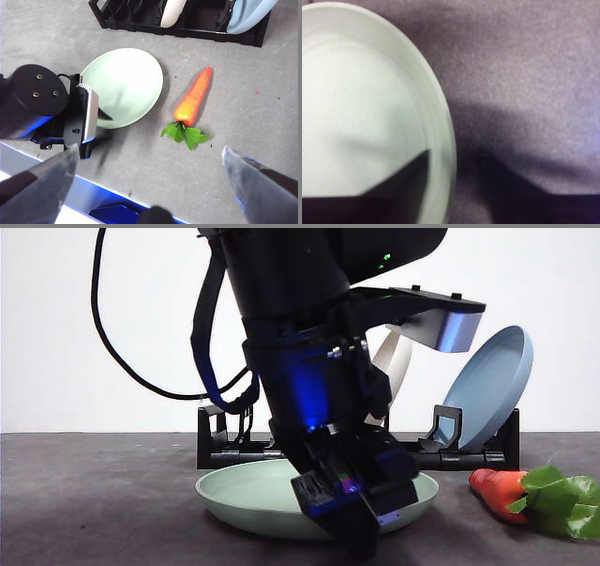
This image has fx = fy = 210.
end effector to the carrot located at [193, 95] axial: 251 millimeters
gripper lateral delta to the carrot located at [193, 95]: right by 75 millimeters
